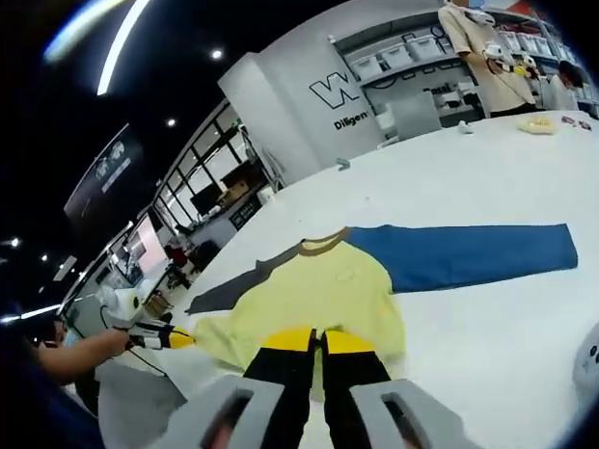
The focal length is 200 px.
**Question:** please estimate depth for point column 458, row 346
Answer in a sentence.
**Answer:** The range from the camera to point column 458, row 346 is 13.2 cm.

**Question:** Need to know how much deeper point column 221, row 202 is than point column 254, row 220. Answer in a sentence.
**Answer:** How much farther point column 221, row 202 is than point column 254, row 220 from the camera: 148.2 cm.

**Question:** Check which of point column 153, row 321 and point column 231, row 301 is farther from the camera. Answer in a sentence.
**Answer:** For point column 153, row 321 versus point column 231, row 301, the deeper object is point column 231, row 301.

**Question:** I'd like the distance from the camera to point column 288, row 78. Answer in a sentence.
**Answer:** From the lens, point column 288, row 78 is about 229.8 cm away.

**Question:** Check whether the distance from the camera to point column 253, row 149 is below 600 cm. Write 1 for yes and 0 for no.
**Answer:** 1

